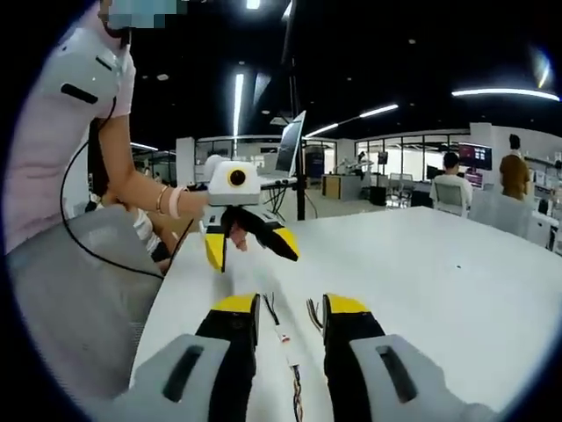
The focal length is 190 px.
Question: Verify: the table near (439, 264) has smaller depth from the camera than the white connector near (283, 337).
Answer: no

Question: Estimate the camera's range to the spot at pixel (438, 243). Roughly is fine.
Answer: Somewhere near 40cm.

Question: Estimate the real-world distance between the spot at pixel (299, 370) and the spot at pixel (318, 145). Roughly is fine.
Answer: My estimate is 570cm.

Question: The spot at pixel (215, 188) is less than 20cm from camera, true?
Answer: no

